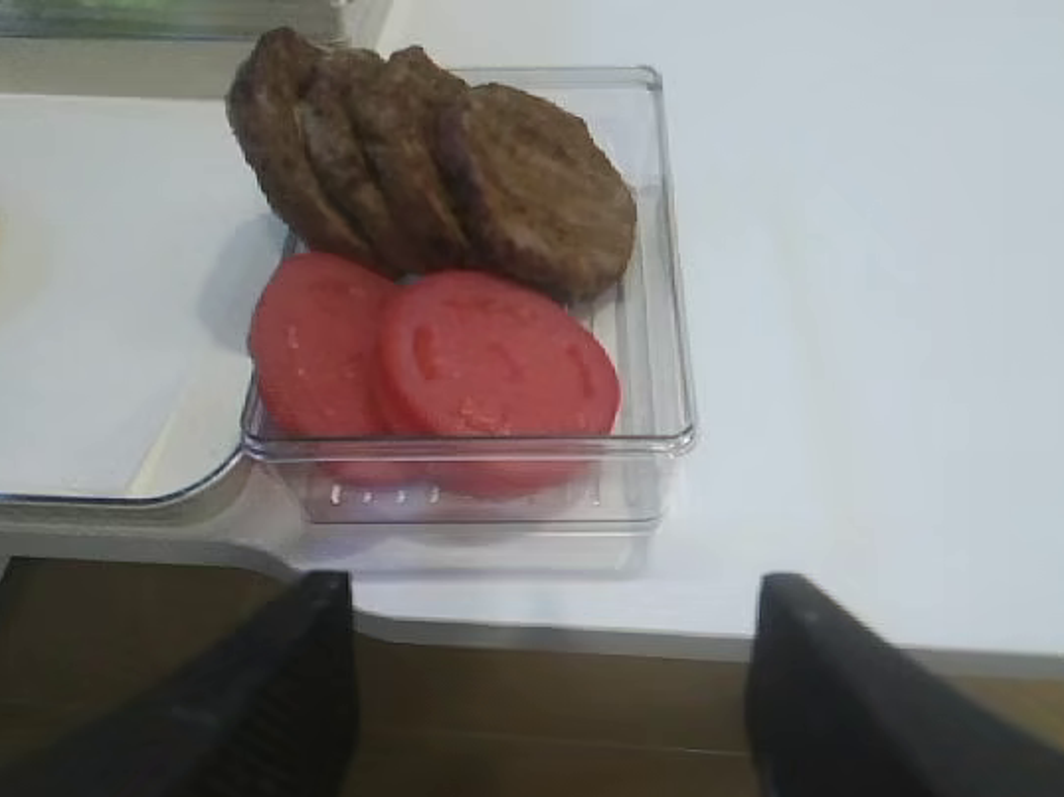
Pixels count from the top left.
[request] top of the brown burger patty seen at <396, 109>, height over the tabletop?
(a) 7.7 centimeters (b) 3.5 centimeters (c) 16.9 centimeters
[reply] (a)
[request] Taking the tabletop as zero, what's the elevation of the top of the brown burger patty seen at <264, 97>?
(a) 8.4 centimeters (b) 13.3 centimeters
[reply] (a)
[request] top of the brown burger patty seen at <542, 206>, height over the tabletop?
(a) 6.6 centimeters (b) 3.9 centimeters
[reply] (a)
